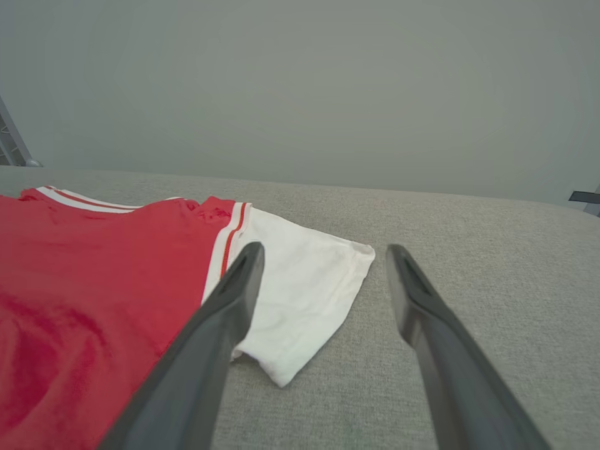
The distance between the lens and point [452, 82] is 17.6 in.
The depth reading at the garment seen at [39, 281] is 8.8 in.
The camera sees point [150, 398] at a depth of 2.2 in.
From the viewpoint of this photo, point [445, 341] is 2.7 in away.
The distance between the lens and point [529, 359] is 7.1 in.
